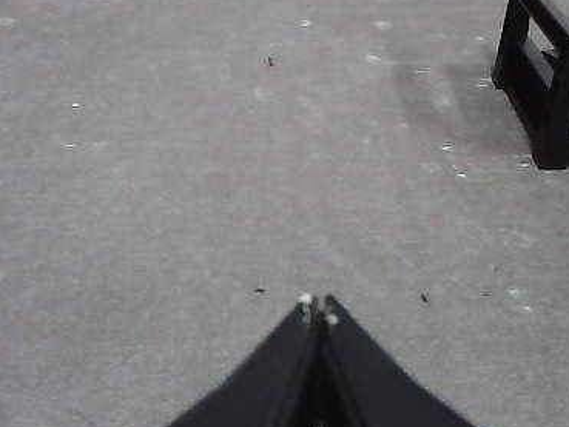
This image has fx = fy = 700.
Query: Estimate the distance that separates the spot at pixel [492, 390] and the spot at pixel [23, 313]. Give it in inches. Round it. Digits only.
Result: 8
Query: Need the farther of the spot at pixel [128, 418] and the spot at pixel [175, 207] from the camera.
Result: spot at pixel [175, 207]
Query: How far off is the spot at pixel [492, 390] from whoever took this picture? Give it in inches. Round it. Digits only.
Result: 11
